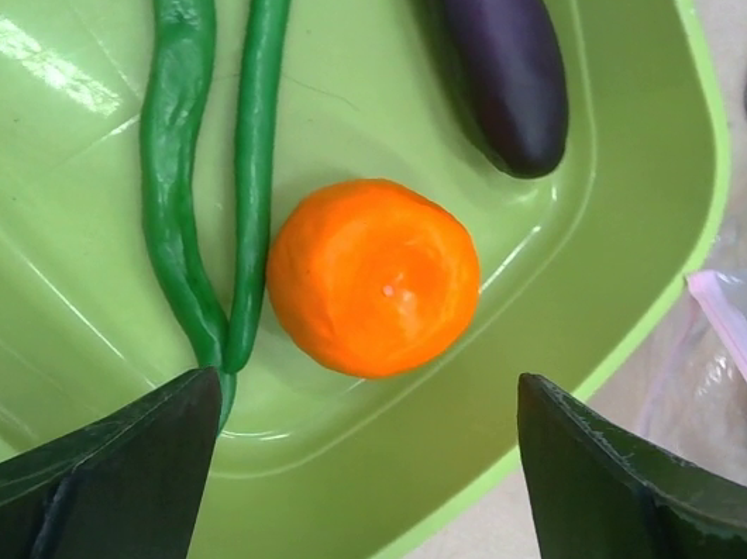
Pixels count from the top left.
left/right distance from the fingertips to the dark purple eggplant near [503, 57]
Roughly is fine.
=> Something like 2 inches right.
Let me know the depth of the orange fruit near [372, 276]. Roughly is fine.
=> Somewhere near 8 inches.
Give the along-axis distance from the fingertip plane to the dark purple eggplant near [503, 57]. Roughly is fine.
=> Around 6 inches to go.
